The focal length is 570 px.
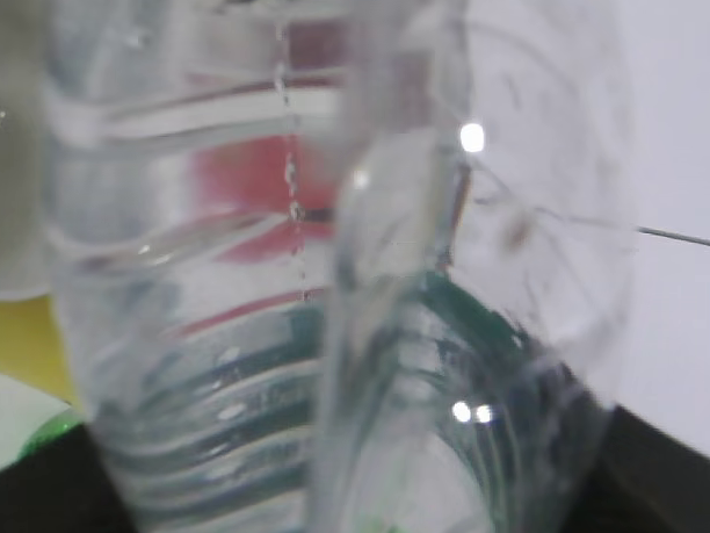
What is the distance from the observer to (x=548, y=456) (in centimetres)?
7.6

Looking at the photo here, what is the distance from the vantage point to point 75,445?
77 millimetres

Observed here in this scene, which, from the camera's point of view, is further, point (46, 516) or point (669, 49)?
point (669, 49)

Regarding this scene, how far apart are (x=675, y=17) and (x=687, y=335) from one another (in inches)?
6.34

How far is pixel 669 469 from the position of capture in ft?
0.220

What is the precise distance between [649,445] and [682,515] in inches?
0.66

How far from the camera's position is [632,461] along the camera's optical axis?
0.226 feet

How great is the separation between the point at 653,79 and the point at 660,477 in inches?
11.09

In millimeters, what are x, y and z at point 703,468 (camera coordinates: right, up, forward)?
(41, -24, 68)

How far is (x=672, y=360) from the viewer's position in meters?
0.296

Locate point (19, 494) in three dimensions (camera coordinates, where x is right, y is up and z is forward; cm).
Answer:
(-3.8, -2.5, 6.6)

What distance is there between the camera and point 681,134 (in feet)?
0.942

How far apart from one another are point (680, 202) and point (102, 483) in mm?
302

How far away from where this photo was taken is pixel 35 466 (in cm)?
7.3

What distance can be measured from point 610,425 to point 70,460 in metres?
0.070

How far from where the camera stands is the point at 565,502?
6.9 cm

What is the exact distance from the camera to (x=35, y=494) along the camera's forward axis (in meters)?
0.066

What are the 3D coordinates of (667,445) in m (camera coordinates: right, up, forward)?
(0.039, -0.023, 0.073)
